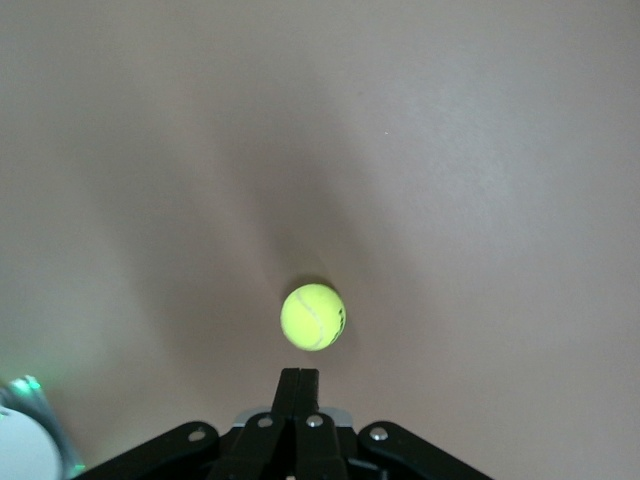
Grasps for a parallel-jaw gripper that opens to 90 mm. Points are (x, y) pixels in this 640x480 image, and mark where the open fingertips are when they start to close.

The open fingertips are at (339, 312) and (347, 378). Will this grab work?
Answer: No

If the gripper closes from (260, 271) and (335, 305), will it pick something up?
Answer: No

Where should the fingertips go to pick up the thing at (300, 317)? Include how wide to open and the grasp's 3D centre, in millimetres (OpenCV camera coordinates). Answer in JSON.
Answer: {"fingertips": [[278, 295], [352, 331]], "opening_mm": 82, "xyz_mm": [-8, 68, 384]}

